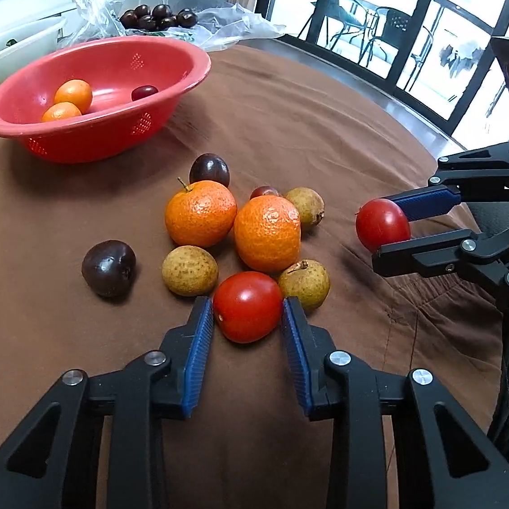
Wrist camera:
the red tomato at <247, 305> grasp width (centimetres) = 3.2
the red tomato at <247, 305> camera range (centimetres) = 11.2
